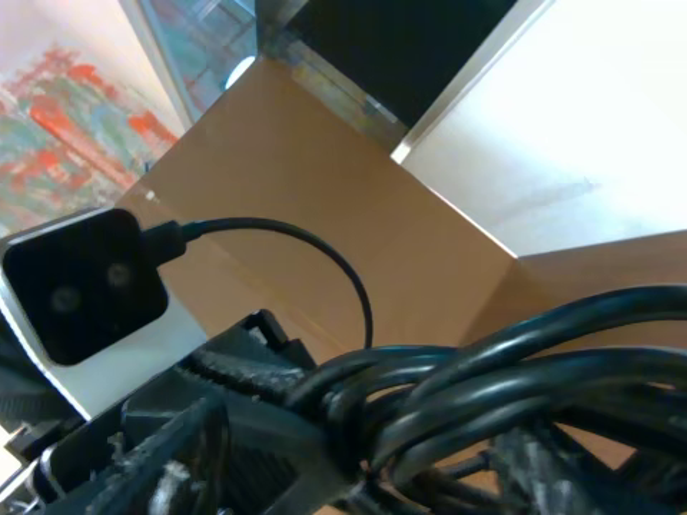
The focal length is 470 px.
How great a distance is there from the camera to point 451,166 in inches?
36.54

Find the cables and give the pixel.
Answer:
(596,356)

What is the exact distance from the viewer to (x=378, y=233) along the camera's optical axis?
3.480 feet

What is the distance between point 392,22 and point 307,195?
0.405 metres

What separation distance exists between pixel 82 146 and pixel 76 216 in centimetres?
277.5

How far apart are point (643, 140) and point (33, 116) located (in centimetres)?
286.9

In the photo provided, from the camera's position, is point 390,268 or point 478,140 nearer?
point 478,140

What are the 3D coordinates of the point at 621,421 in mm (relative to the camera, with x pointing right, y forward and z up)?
(48, 78, -28)

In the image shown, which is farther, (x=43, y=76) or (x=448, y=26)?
(x=43, y=76)

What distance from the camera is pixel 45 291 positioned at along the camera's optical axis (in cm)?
14.8

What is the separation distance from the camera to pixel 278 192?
3.407 feet

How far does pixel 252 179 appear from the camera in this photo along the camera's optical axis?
103.3 cm

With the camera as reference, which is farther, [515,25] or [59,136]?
[59,136]

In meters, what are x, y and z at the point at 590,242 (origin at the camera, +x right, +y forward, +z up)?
(0.449, 0.823, 0.027)

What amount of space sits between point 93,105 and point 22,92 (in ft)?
1.155

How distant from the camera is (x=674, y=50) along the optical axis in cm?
44.3

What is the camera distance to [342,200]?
1.058 m

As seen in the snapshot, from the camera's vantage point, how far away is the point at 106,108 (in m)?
2.570
